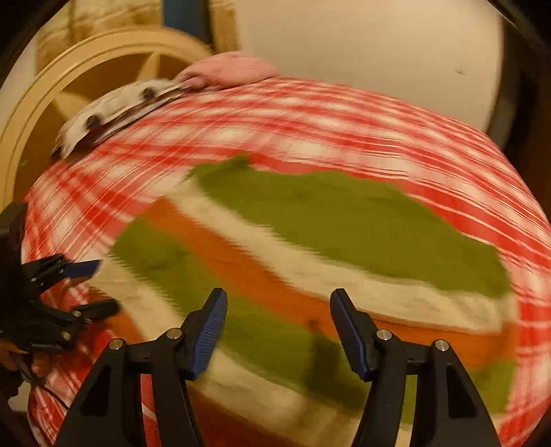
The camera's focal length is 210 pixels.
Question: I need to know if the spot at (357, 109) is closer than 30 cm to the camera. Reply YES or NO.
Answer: NO.

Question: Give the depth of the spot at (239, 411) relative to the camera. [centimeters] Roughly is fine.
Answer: Maybe 10 cm.

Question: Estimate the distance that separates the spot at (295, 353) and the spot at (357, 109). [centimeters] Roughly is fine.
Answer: Roughly 68 cm in a straight line.

